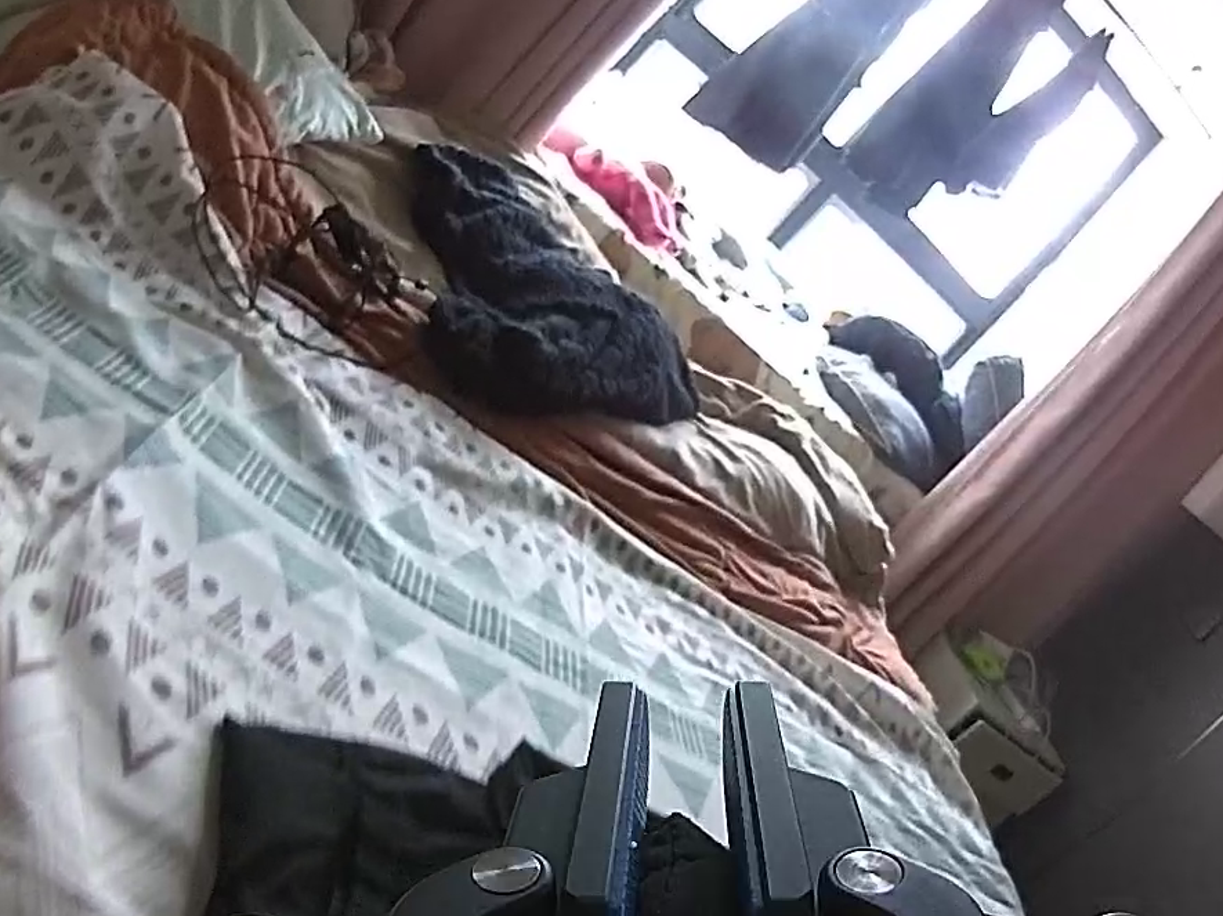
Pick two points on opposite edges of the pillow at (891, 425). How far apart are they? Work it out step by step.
True size ≈ 44.8 cm
Edges: (826, 349), (934, 475)
Size in the image = √((934 − 826)² + (475 − 349)²) = 166 px
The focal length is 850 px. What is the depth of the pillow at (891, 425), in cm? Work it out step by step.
Depth = focal length × true size ÷ size in the image = 850 × 44.8 ÷ 166 = 229.4 cm
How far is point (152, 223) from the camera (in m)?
0.744
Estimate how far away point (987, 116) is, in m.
2.071
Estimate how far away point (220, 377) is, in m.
0.689
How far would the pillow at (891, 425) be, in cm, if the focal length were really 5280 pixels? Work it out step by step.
Depth = focal length × true size ÷ size in the image = 5280 × 44.8 ÷ 166 = 1425.0 cm
